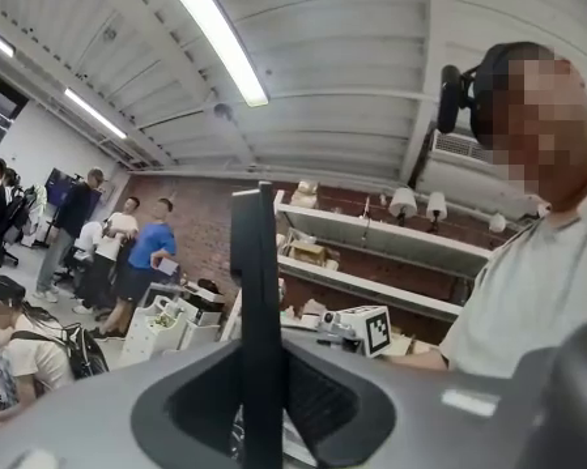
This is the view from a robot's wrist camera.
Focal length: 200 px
1. Of pixel <113, 345> and pixel <277, 150>, which has the smaller depth?
pixel <113, 345>
2. Quick one: pixel <320, 76> or pixel <326, 145>, which is farther out from the camera?
pixel <326, 145>
3. How far into the scene is pixel <83, 250>, counting from the camera? [meters] No need to be exact. Digits only.
1.8
4. Camera distance of pixel <303, 298>? [meters] No need to be exact. Digits only.
2.0
5. Can you measure pixel <303, 298> to pixel <320, 76>? [meters] No need to be exact. Digits only.
2.1
6. Pixel <117, 231> is how far from the camera? [meters] No need to be exact. Digits only.
1.7
